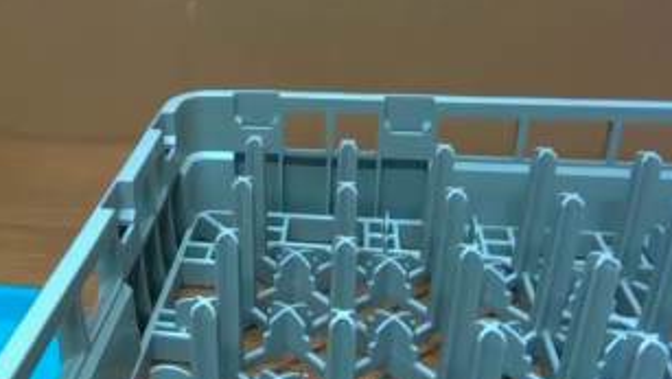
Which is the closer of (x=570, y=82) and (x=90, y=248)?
(x=90, y=248)

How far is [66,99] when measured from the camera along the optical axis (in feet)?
2.02

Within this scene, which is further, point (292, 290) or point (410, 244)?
point (410, 244)

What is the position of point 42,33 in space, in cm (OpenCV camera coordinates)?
(-25.7, -13.7, 58.7)

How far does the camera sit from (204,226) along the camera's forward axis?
1.503 feet

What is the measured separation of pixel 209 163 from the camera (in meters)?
0.46

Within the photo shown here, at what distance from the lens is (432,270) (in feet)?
1.53

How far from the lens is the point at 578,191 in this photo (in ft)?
1.54

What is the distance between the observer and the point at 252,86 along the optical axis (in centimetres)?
60.5

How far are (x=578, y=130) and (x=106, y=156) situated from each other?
37.4 centimetres

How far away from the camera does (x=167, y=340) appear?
37.7 centimetres

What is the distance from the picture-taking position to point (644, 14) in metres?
0.57

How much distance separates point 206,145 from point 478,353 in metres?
0.24

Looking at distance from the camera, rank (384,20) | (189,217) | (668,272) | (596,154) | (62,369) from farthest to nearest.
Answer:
(384,20)
(596,154)
(189,217)
(668,272)
(62,369)

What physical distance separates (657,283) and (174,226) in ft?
0.87

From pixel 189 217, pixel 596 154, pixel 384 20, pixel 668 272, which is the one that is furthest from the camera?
pixel 384 20

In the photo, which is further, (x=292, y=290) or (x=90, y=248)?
(x=292, y=290)

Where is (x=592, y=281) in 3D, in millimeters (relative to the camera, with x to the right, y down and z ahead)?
(103, 38, 320)

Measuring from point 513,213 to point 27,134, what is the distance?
434 millimetres

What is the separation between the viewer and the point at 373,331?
0.39 m

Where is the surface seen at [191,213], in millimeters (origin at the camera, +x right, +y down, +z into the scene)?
(-94, 16, 453)

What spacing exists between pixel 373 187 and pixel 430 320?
0.10 meters

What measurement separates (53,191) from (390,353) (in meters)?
0.31
